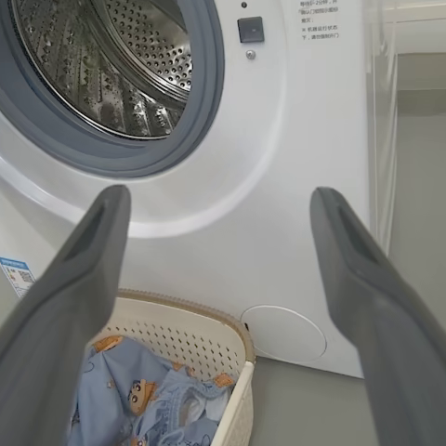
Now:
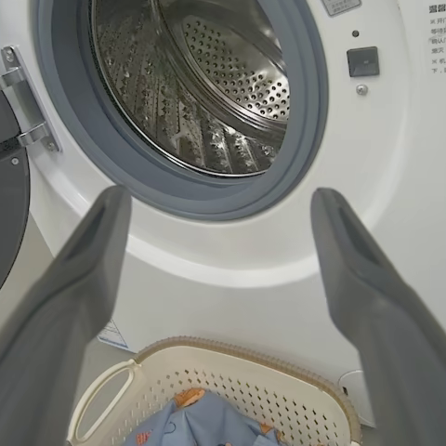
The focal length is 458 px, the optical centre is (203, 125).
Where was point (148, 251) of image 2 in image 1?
[66, 209]
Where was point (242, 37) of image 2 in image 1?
[163, 12]
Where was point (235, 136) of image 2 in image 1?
[156, 106]
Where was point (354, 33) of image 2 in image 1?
[243, 4]
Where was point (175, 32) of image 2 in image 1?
[97, 3]
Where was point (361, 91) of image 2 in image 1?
[250, 56]
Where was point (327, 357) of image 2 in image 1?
[231, 296]
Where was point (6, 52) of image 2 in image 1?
out of view
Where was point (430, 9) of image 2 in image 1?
out of view
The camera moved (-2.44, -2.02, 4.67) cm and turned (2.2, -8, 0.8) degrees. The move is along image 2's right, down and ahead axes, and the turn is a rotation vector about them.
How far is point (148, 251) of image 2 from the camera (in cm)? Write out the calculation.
Match in image 1: (66, 209)
Lens distortion: small
With the camera's turn undone = (66, 209) rotated by (-2.2, 8, -0.8) degrees = (134, 226)
Disparity in y = 226 - 251 = -25 px
Pixels from centre = 226 - 125 = 101 px
Depth = (focal length · move down - pixels from centre · move ahead) / disparity = (458 · (-2.02) - 101 · 4.67) / (-25) = (-925.16 - 471.67) / (-25) = -1396.83 / (-25) = 55.9 cm
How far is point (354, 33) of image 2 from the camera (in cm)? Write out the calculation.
Match in image 1: (243, 4)
Lens distortion: small
With the camera's turn undone = (243, 4) rotated by (-2.2, 8, -0.8) degrees = (306, 19)
Disparity in x = 306 - 354 = -48 px
Pixels from centre = 306 - 203 = 103 px
Depth = (focal length · move right - pixels from centre · move ahead) / disparity = (458 · (-2.44) - 103 · 4.67) / (-48) = (-1117.52 - 481.01) / (-48) = -1598.53 / (-48) = 33.3 cm
